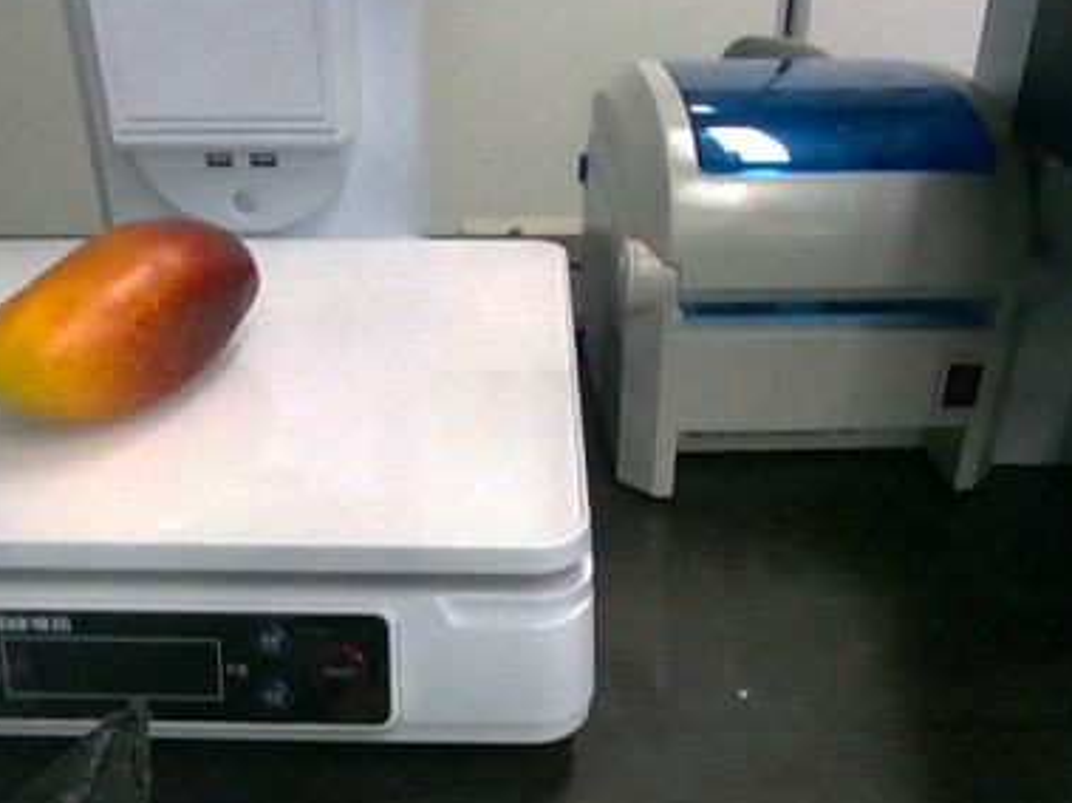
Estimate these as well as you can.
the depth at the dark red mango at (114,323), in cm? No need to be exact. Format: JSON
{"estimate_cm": 38}
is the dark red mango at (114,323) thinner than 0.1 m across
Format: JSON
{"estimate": true}
